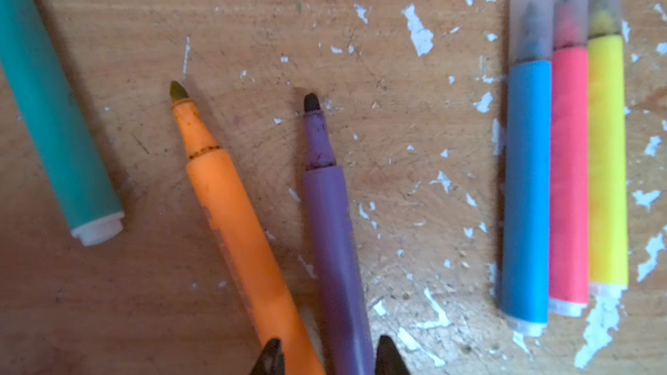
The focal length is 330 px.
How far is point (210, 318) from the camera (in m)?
0.118
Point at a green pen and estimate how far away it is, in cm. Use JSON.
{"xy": [35, 80], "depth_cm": 10.3}
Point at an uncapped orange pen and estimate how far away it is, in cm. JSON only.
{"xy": [243, 251], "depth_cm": 10.9}
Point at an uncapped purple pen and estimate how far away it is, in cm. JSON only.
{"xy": [332, 241], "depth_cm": 11.4}
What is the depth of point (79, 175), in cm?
10.3
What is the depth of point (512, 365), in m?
0.134
